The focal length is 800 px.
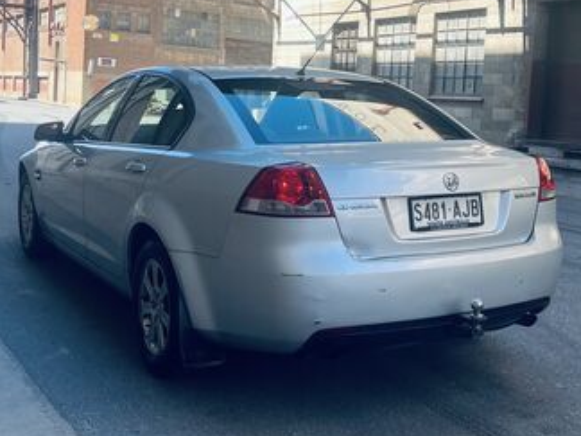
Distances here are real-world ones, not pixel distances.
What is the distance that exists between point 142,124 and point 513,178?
6.92ft

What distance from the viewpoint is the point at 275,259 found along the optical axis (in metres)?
3.29

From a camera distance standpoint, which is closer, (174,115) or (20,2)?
(174,115)

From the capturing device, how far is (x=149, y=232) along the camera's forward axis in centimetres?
411

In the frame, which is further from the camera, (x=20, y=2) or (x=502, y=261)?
(x=20, y=2)

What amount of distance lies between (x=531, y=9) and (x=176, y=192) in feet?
42.1

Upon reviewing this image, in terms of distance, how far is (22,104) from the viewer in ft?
110

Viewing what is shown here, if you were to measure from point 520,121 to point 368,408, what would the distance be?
1269cm

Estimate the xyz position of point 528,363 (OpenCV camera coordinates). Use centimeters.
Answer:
(126, 77, 428)

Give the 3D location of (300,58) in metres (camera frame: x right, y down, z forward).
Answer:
(0.27, -4.44, 22.08)

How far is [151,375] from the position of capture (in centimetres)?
407

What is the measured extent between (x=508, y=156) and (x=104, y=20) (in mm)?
35790

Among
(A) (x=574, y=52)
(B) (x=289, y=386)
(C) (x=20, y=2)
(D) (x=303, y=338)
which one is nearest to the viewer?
(D) (x=303, y=338)

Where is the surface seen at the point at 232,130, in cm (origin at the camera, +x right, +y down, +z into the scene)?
(-27, -41, 376)

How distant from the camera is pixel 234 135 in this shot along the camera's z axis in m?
3.73

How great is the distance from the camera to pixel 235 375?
13.4 ft

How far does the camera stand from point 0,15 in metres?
48.9

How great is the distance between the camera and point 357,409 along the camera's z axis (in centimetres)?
371

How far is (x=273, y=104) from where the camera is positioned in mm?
4052

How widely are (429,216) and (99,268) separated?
221 centimetres

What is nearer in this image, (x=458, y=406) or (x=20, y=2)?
(x=458, y=406)

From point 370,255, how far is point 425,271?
0.26 meters

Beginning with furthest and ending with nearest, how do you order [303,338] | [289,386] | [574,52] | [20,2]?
[20,2]
[574,52]
[289,386]
[303,338]
